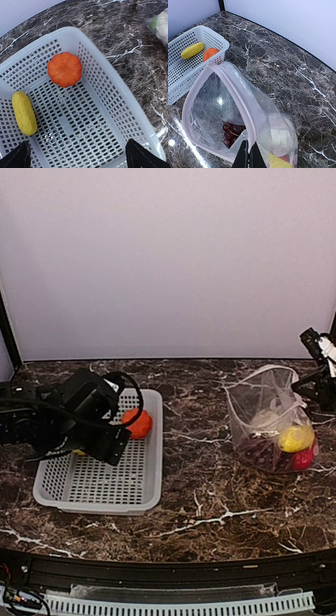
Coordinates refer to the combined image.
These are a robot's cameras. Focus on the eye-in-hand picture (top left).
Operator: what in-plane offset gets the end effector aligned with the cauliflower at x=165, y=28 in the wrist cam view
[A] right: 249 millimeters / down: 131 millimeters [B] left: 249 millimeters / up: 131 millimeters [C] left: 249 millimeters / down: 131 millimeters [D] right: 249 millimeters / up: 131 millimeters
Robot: [D]
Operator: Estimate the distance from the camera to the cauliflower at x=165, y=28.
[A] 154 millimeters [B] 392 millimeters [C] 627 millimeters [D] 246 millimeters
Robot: [D]
